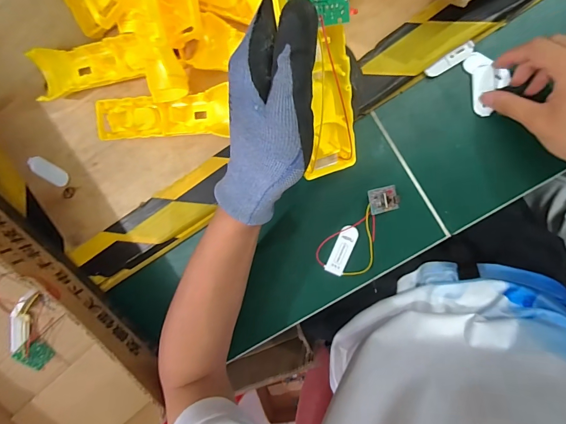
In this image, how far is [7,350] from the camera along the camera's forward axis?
441mm

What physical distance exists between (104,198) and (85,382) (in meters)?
0.25

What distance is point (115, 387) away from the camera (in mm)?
476

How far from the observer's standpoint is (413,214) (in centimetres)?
35.8

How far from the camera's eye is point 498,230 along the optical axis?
0.47 metres

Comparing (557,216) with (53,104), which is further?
(557,216)

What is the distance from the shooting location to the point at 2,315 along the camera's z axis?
43.5 centimetres

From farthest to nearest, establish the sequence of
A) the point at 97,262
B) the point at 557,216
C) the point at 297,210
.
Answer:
the point at 557,216 > the point at 97,262 > the point at 297,210

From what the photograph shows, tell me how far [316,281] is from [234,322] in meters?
0.10

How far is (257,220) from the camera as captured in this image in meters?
0.24

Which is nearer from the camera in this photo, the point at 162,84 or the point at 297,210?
the point at 162,84

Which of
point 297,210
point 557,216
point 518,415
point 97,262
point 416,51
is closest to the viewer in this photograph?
point 518,415

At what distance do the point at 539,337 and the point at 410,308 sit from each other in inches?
5.61

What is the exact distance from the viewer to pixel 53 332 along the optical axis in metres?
0.44

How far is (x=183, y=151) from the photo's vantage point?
0.38 meters

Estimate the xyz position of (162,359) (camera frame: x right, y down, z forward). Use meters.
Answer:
(-0.117, 0.145, 0.342)

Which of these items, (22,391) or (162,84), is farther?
(22,391)

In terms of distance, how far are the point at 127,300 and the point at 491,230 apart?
0.50m

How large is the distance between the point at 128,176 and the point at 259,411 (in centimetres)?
110.2

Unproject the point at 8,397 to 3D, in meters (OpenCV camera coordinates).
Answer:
(-0.333, 0.227, 0.444)

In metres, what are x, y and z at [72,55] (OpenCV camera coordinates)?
(-0.220, -0.166, 0.379)

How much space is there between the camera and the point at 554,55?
0.839 ft

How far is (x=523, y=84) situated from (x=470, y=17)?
0.08 metres
